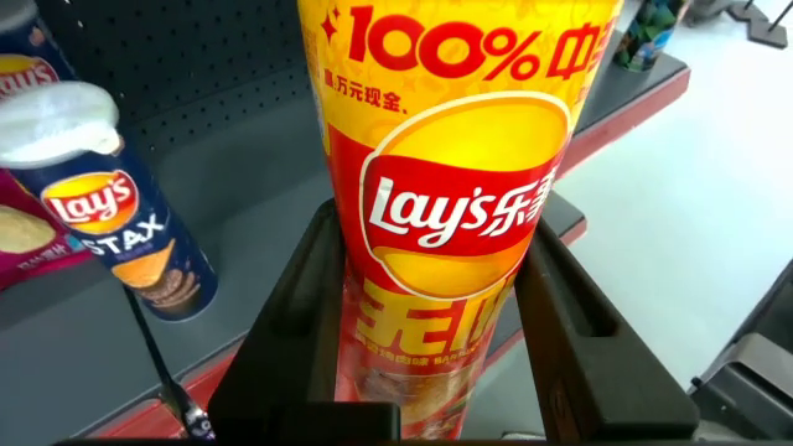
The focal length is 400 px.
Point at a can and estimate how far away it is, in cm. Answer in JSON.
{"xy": [70, 160], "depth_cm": 22.0}
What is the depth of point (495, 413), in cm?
114.0
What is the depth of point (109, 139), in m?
0.228
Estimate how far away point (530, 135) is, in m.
0.066
